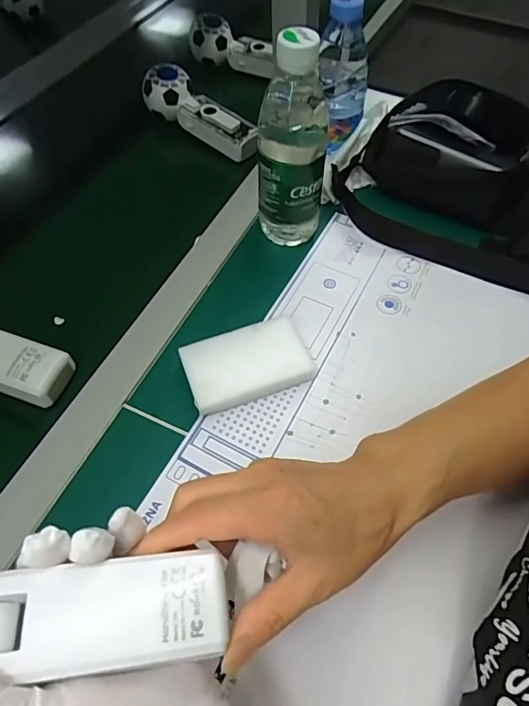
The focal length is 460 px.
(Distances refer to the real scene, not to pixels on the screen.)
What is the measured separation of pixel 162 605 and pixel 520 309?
0.403 metres

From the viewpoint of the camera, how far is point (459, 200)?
47.5 centimetres

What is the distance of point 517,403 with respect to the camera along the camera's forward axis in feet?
0.940

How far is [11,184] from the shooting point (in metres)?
1.181

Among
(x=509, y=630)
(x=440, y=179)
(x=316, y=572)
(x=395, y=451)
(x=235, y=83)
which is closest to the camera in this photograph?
(x=509, y=630)

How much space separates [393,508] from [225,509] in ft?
0.293

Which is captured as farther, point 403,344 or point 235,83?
point 235,83

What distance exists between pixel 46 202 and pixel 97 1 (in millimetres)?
496

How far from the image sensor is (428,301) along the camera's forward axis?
1.444 ft

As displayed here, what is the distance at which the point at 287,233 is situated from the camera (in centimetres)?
47.3

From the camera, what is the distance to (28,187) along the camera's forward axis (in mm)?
1190

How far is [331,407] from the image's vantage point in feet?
1.239

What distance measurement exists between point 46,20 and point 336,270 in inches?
29.50

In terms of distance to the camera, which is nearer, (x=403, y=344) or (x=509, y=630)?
(x=509, y=630)

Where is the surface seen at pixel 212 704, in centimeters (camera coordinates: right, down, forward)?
(-2.3, 15.6, 20.4)

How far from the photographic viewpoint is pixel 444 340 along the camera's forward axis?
0.422 metres

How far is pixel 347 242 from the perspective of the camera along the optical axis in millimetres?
480

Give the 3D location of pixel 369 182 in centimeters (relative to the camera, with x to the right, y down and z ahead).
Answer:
(11.8, -19.1, 51.6)

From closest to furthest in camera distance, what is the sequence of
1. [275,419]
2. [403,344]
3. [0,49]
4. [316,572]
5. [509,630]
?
[509,630]
[316,572]
[275,419]
[403,344]
[0,49]

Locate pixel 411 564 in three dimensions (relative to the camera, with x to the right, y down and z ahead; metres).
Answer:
(0.096, 0.139, 0.301)

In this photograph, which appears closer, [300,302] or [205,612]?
[205,612]

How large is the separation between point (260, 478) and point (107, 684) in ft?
0.345

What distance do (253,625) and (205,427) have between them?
0.174 m
